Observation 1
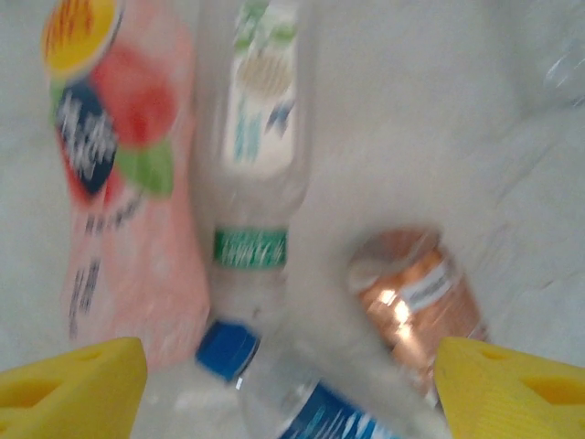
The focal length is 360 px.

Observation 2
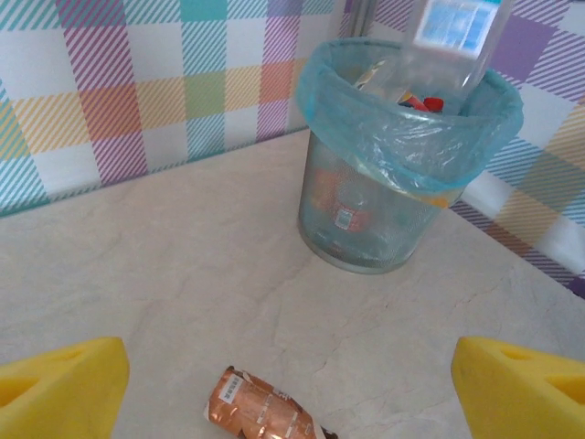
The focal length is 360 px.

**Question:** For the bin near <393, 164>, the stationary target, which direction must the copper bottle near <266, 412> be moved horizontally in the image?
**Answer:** right

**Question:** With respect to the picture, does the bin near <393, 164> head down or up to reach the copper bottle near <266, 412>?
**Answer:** down

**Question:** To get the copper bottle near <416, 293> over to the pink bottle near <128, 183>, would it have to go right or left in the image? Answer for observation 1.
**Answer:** left

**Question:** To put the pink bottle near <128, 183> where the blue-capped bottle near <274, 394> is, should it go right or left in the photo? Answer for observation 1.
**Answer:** right

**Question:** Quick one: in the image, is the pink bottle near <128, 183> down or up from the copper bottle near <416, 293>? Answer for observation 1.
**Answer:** up

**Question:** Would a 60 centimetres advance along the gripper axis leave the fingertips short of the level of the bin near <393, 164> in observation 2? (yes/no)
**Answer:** no

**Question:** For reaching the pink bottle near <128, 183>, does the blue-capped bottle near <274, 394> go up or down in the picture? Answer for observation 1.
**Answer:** up

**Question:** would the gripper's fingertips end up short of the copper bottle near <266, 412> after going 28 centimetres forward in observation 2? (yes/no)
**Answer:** no

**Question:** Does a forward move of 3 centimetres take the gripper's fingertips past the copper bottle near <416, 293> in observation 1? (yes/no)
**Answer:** no

